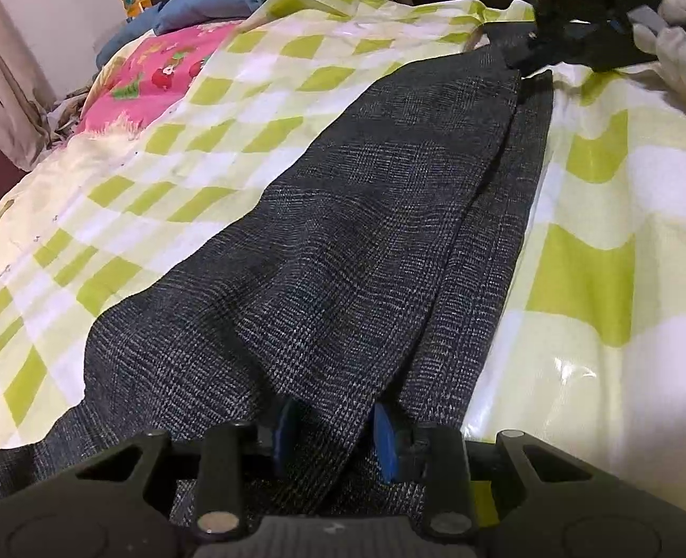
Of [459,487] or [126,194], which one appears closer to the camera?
[459,487]

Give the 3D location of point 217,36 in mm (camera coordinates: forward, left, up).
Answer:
(593, 219, 442)

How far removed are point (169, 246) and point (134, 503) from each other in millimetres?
264

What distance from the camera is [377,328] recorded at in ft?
0.510

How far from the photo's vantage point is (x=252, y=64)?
0.537 meters

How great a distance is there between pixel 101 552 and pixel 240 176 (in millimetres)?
354

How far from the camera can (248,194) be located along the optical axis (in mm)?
325

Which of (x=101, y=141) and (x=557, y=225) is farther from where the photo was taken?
(x=101, y=141)

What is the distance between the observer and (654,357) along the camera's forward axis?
10.4cm

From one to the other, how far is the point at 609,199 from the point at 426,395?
14.9cm

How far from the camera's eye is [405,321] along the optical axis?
15.6cm

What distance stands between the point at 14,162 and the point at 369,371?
2.102m

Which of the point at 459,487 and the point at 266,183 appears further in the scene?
the point at 266,183

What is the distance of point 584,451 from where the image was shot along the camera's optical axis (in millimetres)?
106

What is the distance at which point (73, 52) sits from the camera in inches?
59.95

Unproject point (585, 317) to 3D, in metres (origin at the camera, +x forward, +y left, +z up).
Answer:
(0.140, -0.100, -0.014)

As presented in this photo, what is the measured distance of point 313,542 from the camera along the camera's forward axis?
52 millimetres
